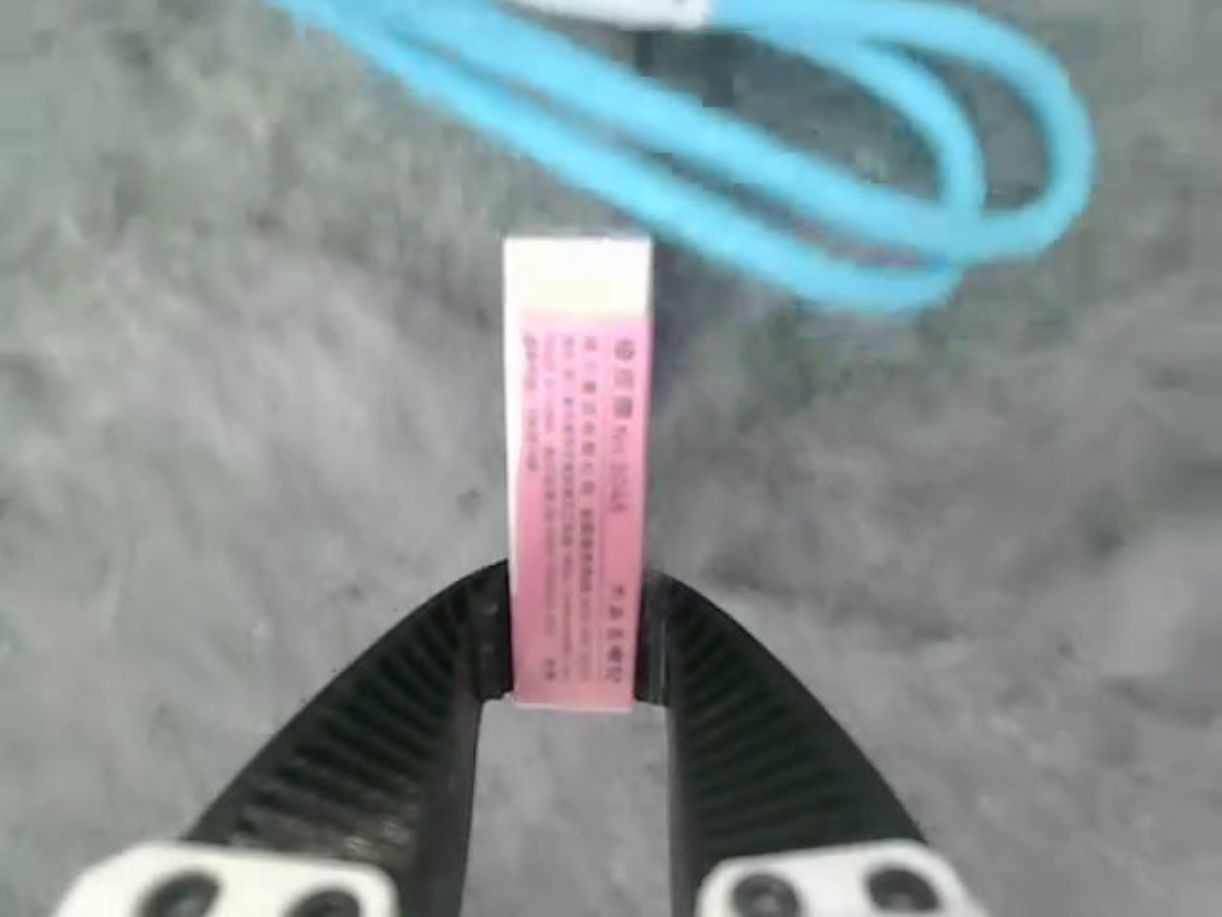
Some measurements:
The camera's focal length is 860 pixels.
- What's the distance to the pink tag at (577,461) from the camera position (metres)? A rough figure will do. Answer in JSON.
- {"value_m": 0.11}
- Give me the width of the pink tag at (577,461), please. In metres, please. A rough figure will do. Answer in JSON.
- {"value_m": 0.02}
